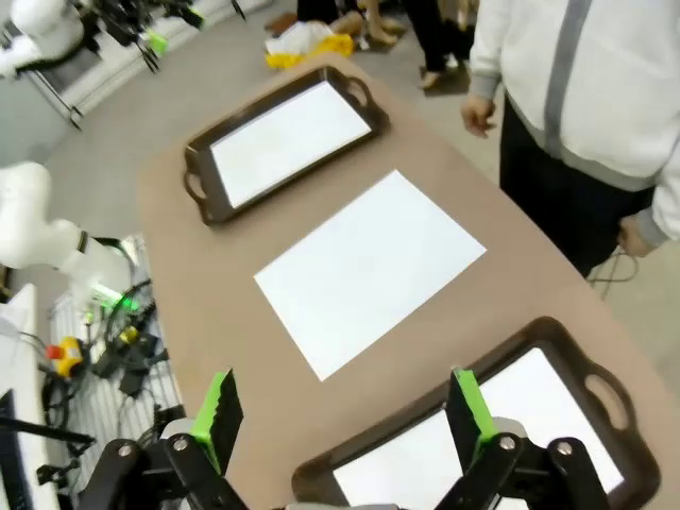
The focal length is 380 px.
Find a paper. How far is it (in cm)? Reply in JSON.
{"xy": [388, 252], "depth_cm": 56.2}
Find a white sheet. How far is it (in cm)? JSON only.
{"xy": [409, 472], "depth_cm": 40.9}
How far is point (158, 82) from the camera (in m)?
3.17
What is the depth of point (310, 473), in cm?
42.6
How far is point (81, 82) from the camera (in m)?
3.27
